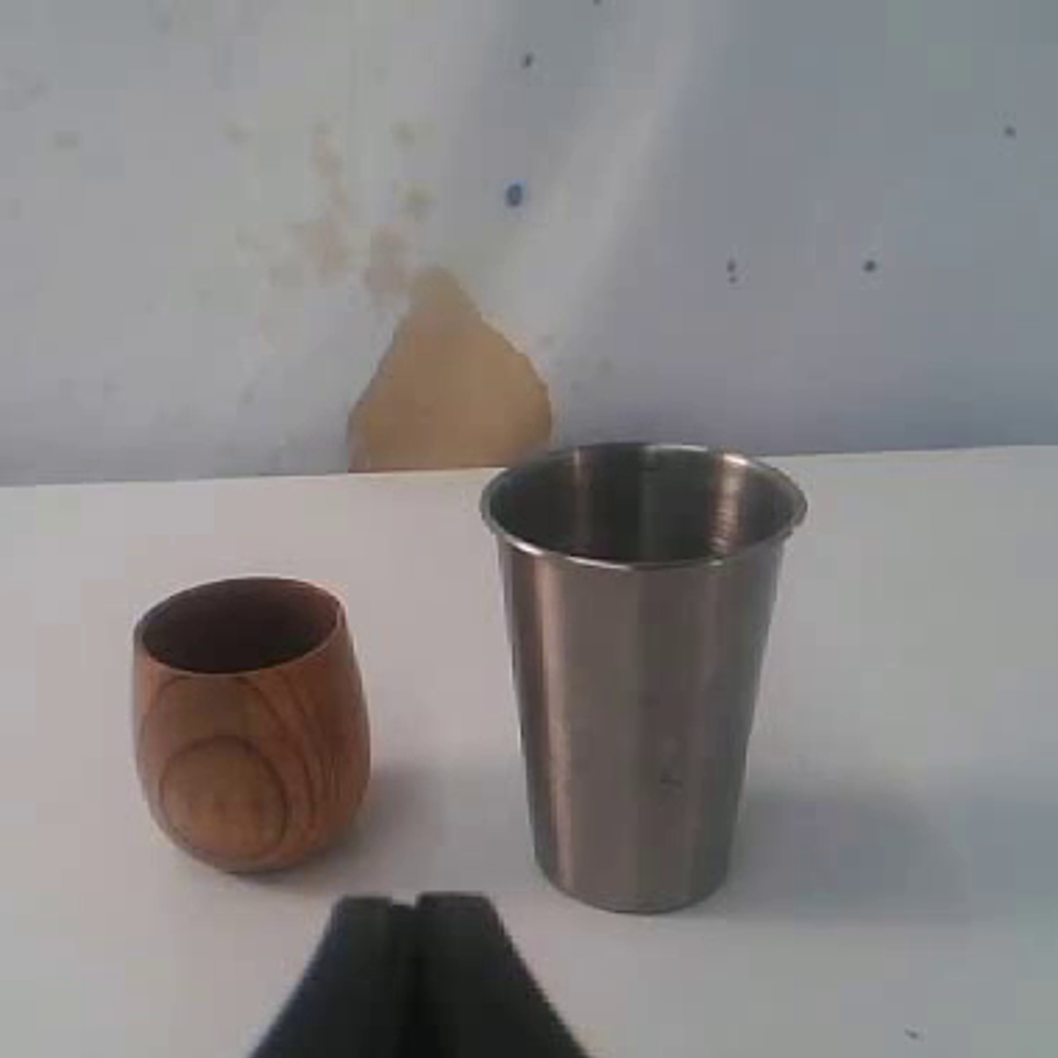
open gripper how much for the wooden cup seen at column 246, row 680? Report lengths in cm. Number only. 6.7
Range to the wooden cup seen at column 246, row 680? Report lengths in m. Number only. 0.378
